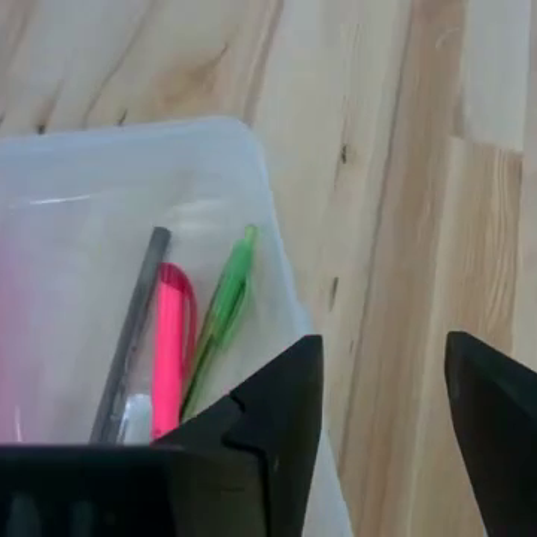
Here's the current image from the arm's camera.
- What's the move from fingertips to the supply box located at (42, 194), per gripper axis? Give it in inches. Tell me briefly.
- Should be 5.9 in left, 0.5 in up and 4.9 in forward.
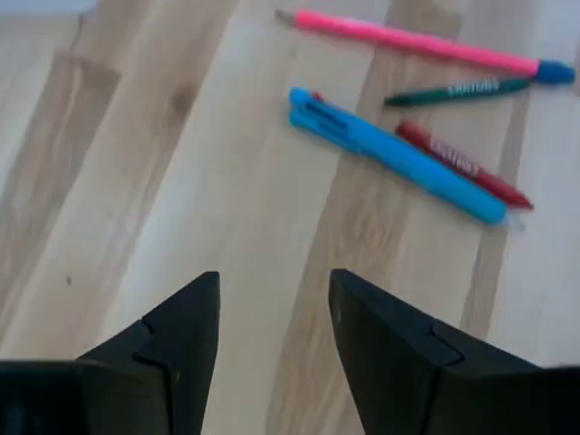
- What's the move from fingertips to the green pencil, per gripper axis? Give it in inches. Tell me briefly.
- Should be 4.5 in right, 2.0 in up and 5.6 in forward.
